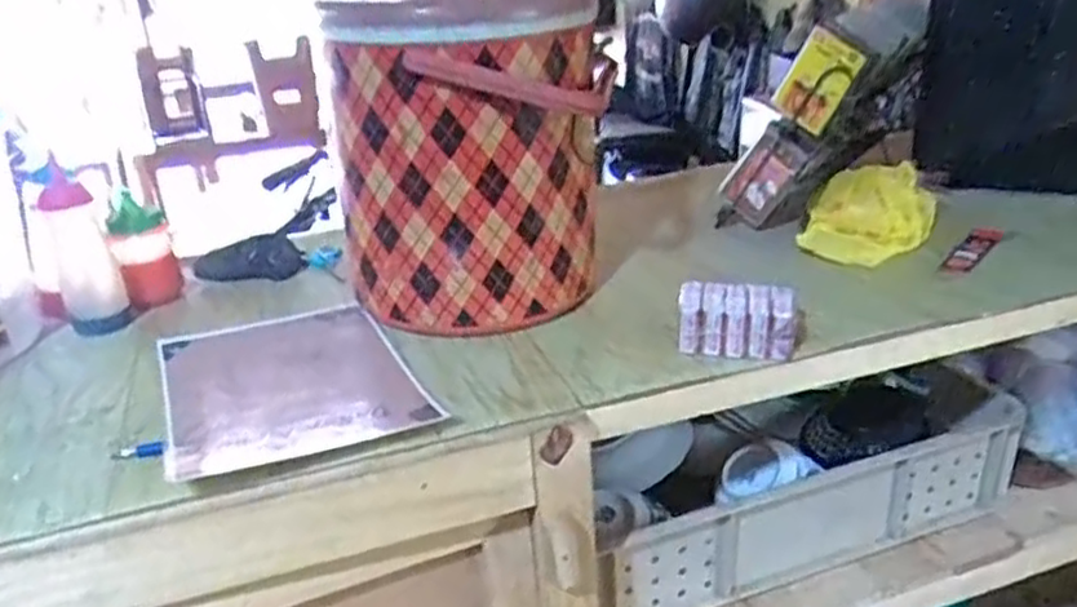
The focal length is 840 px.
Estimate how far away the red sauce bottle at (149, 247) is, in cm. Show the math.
Edge pixels: (121, 185), (157, 307)
Real size ≈ 14.2 cm
Apparent size = √((157 − 121)² + (307 − 185)²) = 127 px
Distance from the camera = focal length × real size ÷ apparent size = 840 × 14.2 ÷ 127 = 93.9 cm
